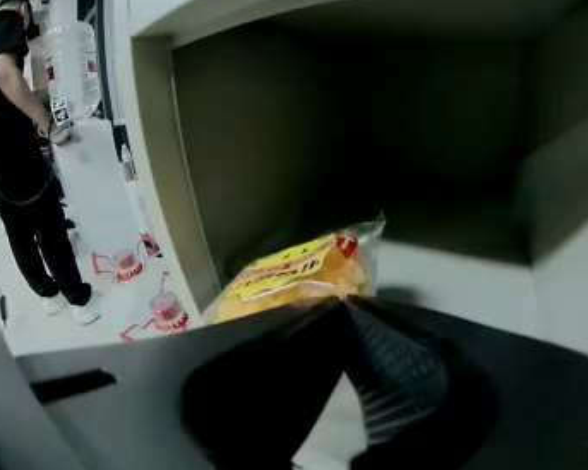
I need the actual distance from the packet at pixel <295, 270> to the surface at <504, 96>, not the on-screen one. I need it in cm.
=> approximately 40.8 cm
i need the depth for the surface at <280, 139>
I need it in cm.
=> approximately 26.8 cm
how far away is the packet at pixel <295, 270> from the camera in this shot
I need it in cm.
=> approximately 13.7 cm
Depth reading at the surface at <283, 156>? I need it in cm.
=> approximately 28.2 cm
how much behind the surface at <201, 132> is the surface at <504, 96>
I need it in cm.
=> approximately 9.0 cm
